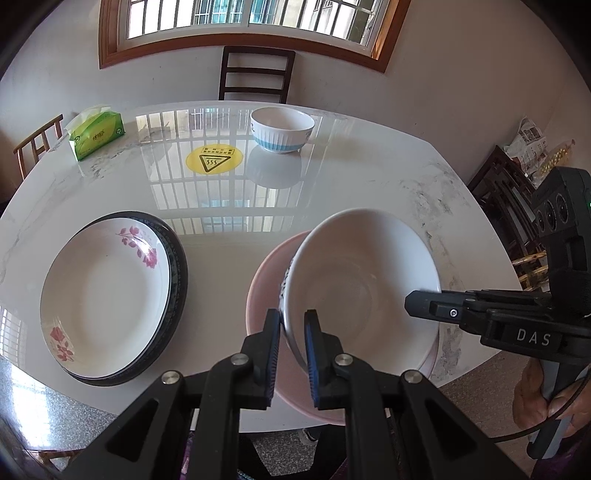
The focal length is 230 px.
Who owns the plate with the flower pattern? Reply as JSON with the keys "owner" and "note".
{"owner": null, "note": "The photo can't show who owns the plate."}

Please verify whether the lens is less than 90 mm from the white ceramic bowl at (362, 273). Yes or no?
no

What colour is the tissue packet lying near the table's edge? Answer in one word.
Green

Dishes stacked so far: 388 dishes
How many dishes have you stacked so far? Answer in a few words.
388 dishes so far

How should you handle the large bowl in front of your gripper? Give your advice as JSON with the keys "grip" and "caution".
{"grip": "Pinch the rim gently but firmly between your jaws", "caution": "Move slowly and lower it softly, as it may chip or break if knocked"}

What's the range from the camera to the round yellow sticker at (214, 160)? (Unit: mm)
about 342 mm

